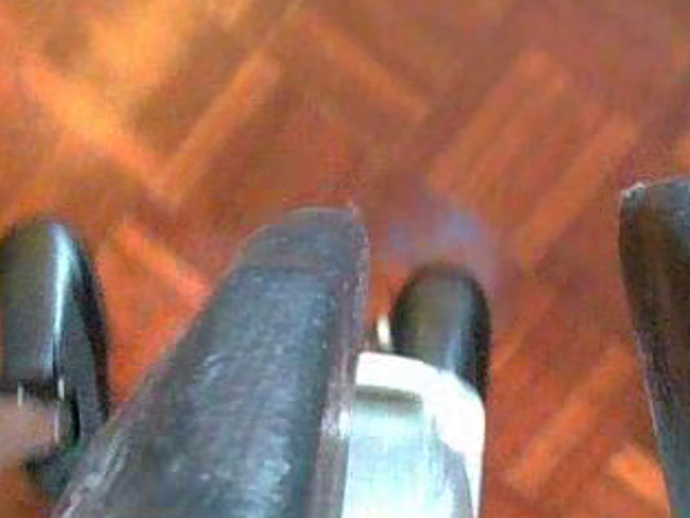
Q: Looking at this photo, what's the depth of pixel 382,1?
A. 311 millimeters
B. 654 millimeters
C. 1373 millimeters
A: B
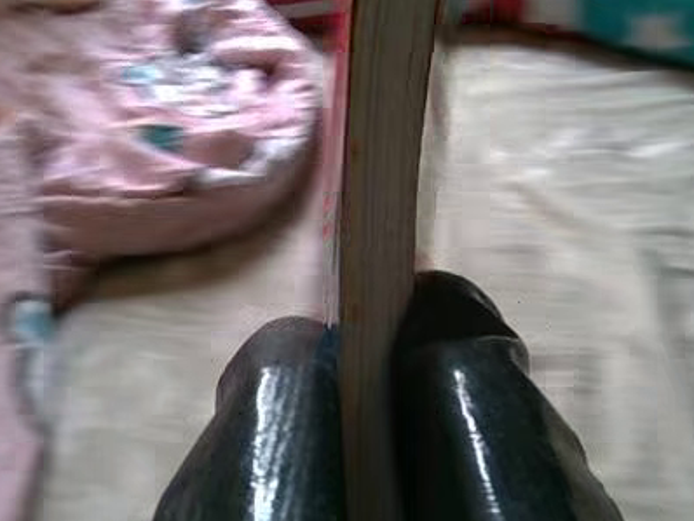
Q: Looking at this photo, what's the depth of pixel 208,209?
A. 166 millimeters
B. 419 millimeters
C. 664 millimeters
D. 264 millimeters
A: C
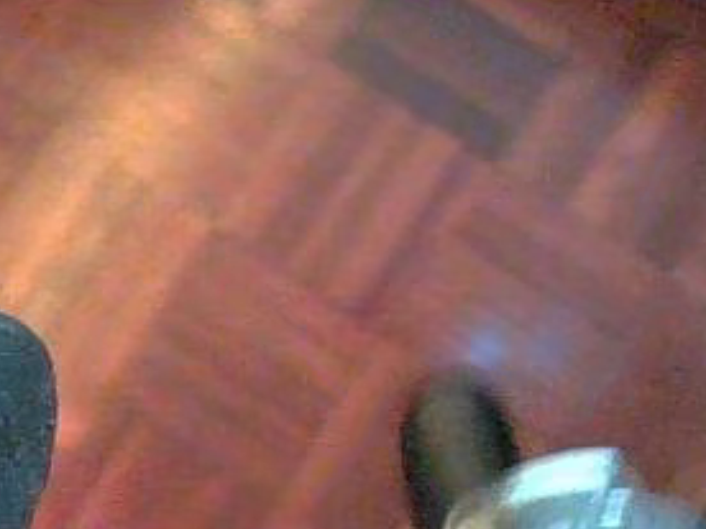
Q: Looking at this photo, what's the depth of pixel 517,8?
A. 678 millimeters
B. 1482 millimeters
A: A
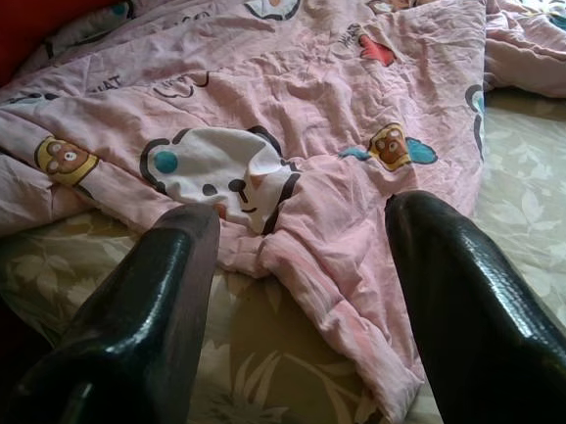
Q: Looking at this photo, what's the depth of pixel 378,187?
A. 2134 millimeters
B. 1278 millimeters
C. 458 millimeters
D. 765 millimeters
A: C
